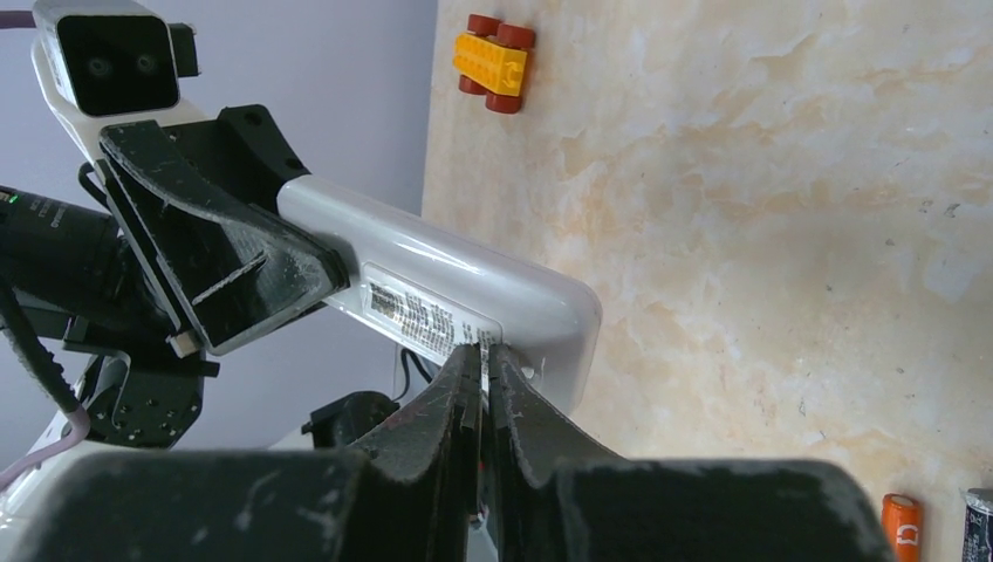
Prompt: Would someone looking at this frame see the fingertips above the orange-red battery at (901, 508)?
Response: yes

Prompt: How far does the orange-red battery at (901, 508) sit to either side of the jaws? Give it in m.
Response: right by 0.136

